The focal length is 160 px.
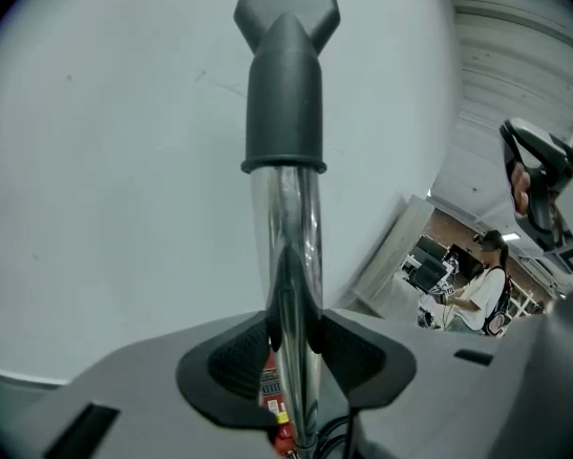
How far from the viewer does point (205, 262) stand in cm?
27.0

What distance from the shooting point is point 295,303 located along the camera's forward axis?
89 millimetres

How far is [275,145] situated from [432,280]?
3.605 metres

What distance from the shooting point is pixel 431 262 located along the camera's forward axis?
229.3 centimetres

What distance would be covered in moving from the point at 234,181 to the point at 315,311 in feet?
0.691

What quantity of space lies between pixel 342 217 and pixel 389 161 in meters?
0.279

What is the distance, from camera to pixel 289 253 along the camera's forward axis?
0.088 metres

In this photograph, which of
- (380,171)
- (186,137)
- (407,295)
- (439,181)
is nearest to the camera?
(186,137)

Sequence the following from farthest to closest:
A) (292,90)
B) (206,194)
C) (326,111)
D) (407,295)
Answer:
(407,295), (326,111), (206,194), (292,90)

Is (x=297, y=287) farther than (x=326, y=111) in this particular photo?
No

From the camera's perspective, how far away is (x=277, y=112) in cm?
8.0

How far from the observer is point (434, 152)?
80.6 centimetres

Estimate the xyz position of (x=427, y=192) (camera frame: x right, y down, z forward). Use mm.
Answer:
(1356, -376, 1193)

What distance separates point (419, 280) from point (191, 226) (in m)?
3.624

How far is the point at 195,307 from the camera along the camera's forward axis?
0.306 m

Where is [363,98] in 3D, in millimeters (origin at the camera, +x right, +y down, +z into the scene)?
(167, -297, 275)

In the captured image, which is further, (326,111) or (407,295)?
(407,295)

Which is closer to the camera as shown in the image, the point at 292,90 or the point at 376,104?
the point at 292,90

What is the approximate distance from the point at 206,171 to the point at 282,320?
0.206 m

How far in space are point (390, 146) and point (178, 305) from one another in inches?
28.71

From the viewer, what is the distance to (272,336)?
0.310ft

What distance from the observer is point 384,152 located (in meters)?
0.425

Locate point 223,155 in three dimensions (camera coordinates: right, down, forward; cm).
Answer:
(-8.8, -10.2, 20.3)
